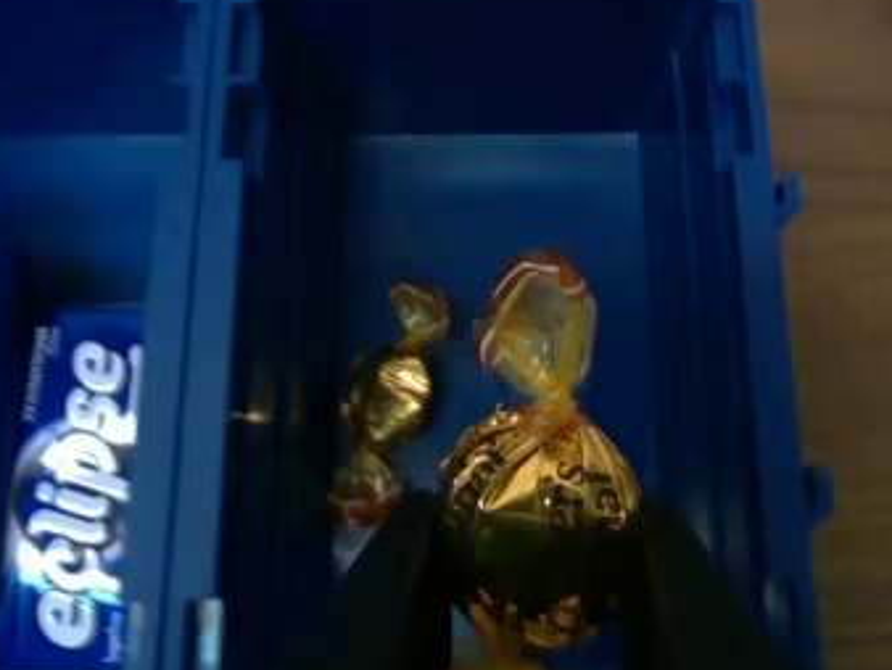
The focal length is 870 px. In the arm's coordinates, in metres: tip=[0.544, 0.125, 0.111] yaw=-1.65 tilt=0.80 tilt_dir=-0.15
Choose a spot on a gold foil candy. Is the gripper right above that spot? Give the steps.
Gold foil candy: at (539, 497)
Spot straight below the gripper: (557, 497)
Gap right in the image ~ -0.002 m
Gap up in the image ~ 0.000 m
Image right, in the arm's axes = (cos(yaw), sin(yaw)) = (cos(-1.65), sin(-1.65)) = (-0.079, -0.997)
Image up, in the arm's axes = (-sin(yaw), cos(yaw)) = (0.997, -0.079)
Move = gap right * image right + gap up * image up = -0.002 * (-0.079, -0.997) + 0.000 * (0.997, -0.079) = (0.000, 0.002) m
Goal = tip + move = (0.544, 0.125) + (0.000, 0.002) = (0.544, 0.127) m
Length of the move = sqrt(0.000**2 + 0.002**2) = 0.002 m
Lined up (within 0.02 m)? 0.002 < 0.02, so yes
